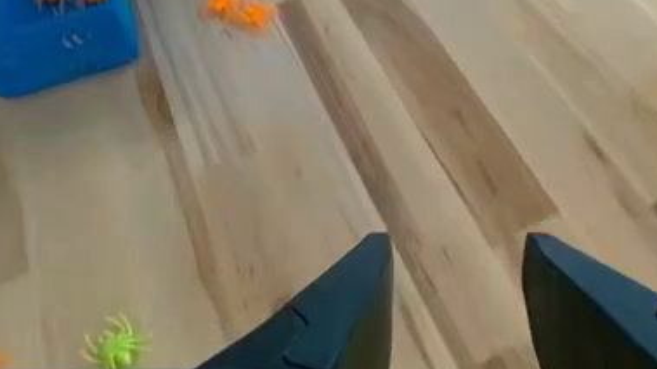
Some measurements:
Prompt: The point at (505,359) or the point at (638,0), farther from camera?
Response: point at (638,0)

Prompt: From the camera's point of view, which is nearer: the point at (231,357) or the point at (616,198)?
Response: point at (231,357)

Prompt: Please estimate how far the point at (505,359) lies from the point at (616,198). (Unit: centimeters) No need to be exact. Leave out the unit.
Response: 11

Prompt: Depth reading at the point at (472,207)? (Unit: centimeters) No need to be exact. Leave out the unit.
Response: 30

Prompt: I'm wondering how far the point at (472,207) is from the point at (231,357). (Unit: centimeters) No need to be exact. Leave out the unit.
Response: 25

Prompt: Tell me the distance from the camera to the point at (649,23). (Unit: centimeters) No need to be exact. Leave out the unit.
Response: 34

Prompt: Please tell me the depth of the point at (321,234) as seen from the camera. (Unit: centimeters) No need to be exact. Leave out the unit.
Response: 31

